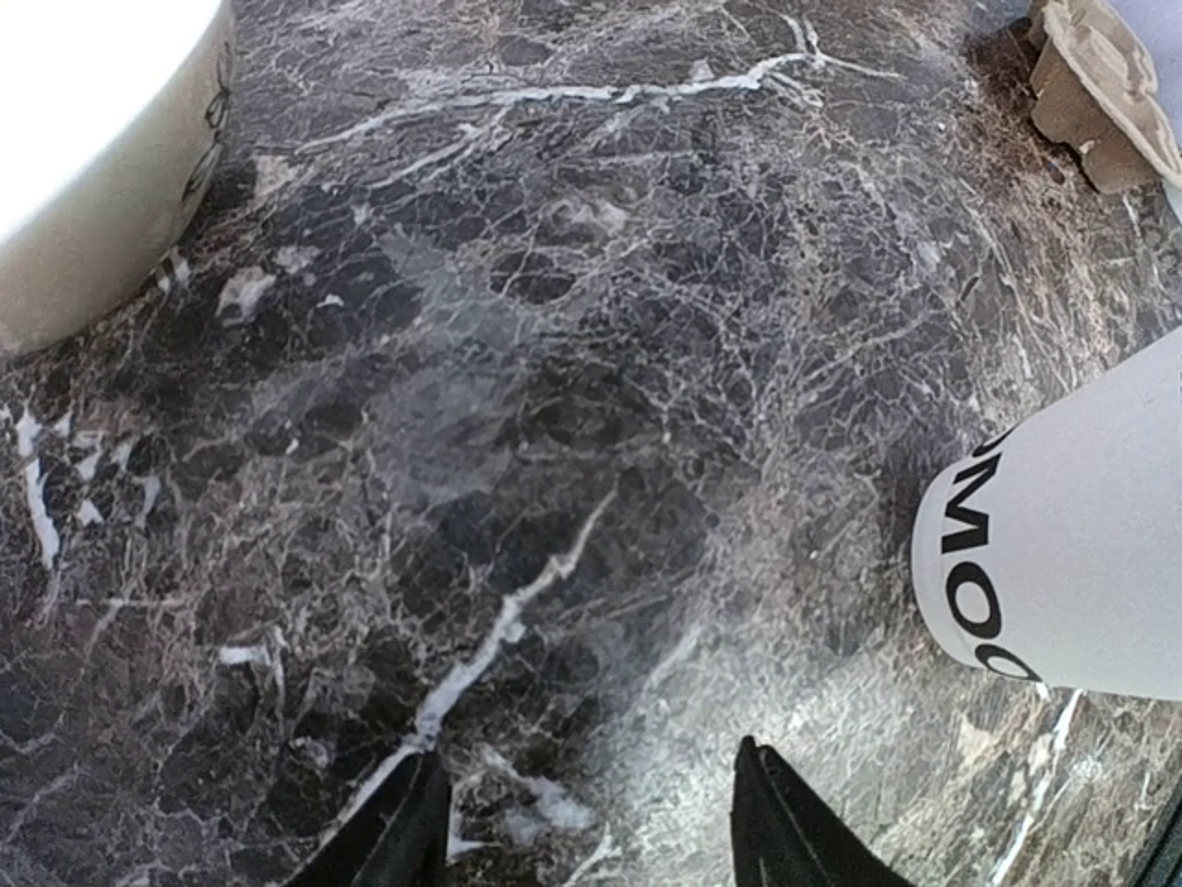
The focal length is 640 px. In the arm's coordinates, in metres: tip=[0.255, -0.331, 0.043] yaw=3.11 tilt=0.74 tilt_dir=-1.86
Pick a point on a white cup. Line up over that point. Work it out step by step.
White cup: pixel (1048, 536)
Where the gripper would land: (556, 748)
Gap right in the picture ≈ 0.090 m
Gap up in the picture ≈ 0.036 m
Picture right, in the arm's axes = (cos(yaw), sin(yaw)) = (cos(3.11), sin(3.11)) = (-1.000, 0.032)
Picture up, in the arm's axes = (-sin(yaw), cos(yaw)) = (-0.032, -1.000)
Move = gap right · picture right + gap up · picture up = 0.090 · (-1.000, 0.032) + 0.036 · (-0.032, -1.000) = (-0.091, -0.033) m
New position = tip + move = (0.255, -0.331) + (-0.091, -0.033) = (0.164, -0.364) m
Length of the move = √((-0.091)² + (-0.033)²) = 0.097 m
Lined up already (within 0.02 m)? 0.097 ≥ 0.02, so no
